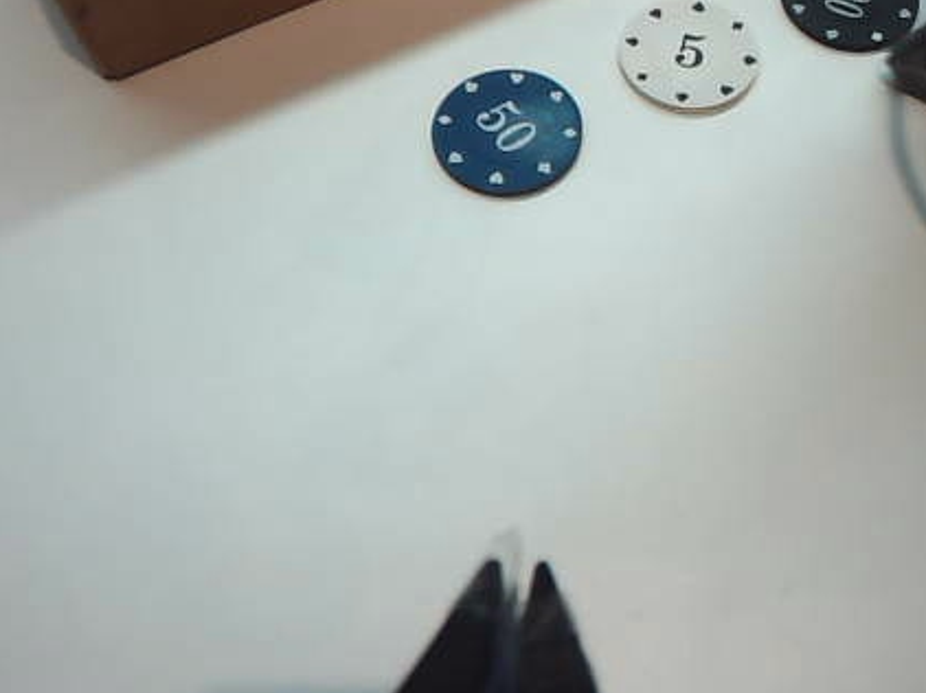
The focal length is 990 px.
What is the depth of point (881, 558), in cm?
20.3
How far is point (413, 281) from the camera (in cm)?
23.2
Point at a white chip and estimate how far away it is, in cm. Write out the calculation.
Pixel: (690, 58)
Opposite edges: (619, 54), (758, 54)
Apparent size = 758 - 619 = 139 px
Actual size ≈ 3.7 cm
Depth = focal length · actual size / apparent size = 990 · 3.7 / 139 = 26.4 cm
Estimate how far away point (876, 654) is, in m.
0.194
